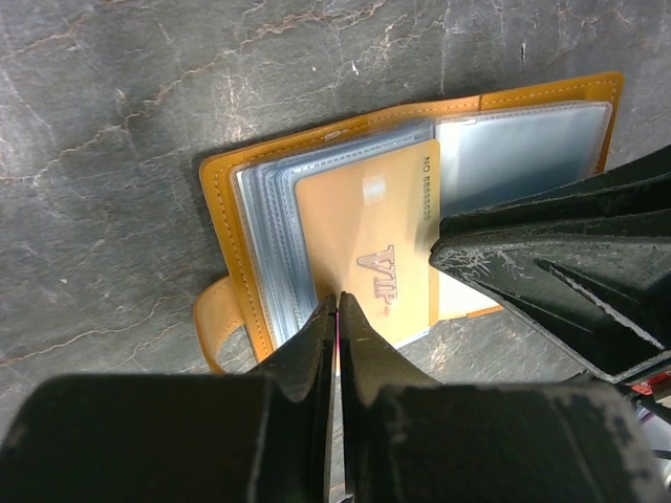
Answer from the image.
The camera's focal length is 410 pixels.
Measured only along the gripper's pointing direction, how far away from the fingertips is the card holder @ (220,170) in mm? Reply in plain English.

Roughly 16 mm.

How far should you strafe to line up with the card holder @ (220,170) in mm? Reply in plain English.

It comes to 34 mm left.

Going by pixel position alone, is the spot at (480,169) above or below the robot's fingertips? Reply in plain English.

In the photo, the spot at (480,169) is above the robot's fingertips.

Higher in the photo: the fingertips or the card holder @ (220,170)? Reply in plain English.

In the photo, the card holder @ (220,170) appears higher than the fingertips.

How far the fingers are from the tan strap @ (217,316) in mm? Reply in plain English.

I'd put it at 42 mm.

